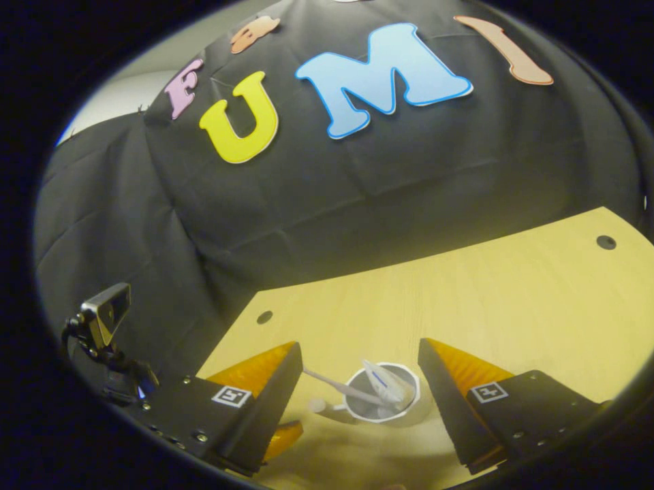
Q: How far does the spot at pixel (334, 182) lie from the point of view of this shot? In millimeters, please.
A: The spot at pixel (334, 182) is at a depth of 531mm.
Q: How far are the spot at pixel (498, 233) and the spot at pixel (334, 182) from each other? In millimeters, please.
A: Straight-line distance, the spot at pixel (498, 233) to the spot at pixel (334, 182): 428mm.
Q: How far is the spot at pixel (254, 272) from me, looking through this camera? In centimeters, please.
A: The z-distance from the camera to the spot at pixel (254, 272) is 83.1cm.
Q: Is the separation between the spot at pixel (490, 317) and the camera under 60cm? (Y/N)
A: Y
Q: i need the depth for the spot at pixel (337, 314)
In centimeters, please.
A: From where the picture was taken, the spot at pixel (337, 314) is about 44.5cm away.
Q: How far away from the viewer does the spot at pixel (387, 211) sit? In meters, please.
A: The spot at pixel (387, 211) appears at a camera distance of 0.510m.
